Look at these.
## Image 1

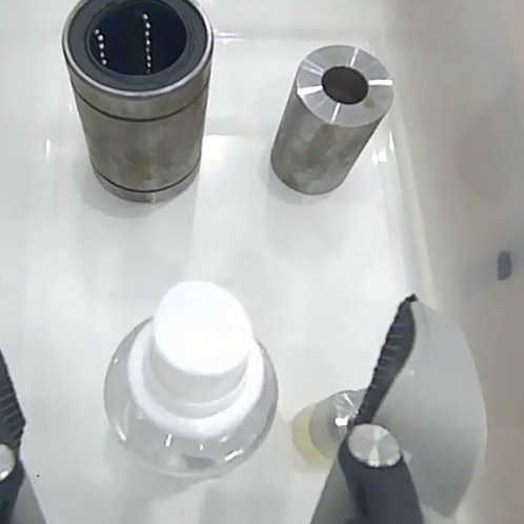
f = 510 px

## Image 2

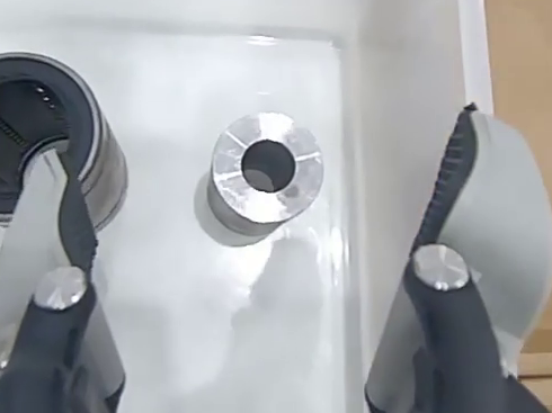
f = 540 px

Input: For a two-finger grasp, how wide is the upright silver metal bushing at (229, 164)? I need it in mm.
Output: approximately 37 mm
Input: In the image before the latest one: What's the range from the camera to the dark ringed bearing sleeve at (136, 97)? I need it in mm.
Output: approximately 163 mm
